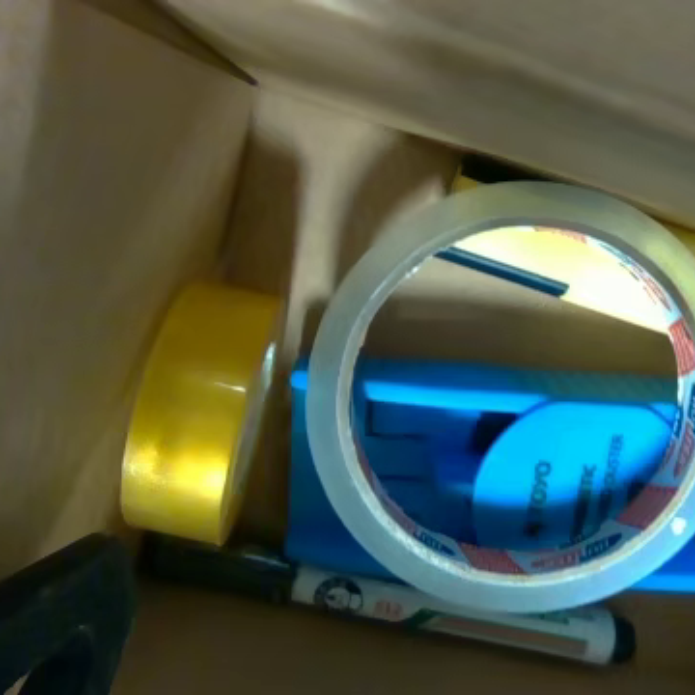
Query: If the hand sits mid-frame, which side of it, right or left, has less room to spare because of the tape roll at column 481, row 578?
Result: right
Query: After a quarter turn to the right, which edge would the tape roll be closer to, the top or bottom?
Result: bottom
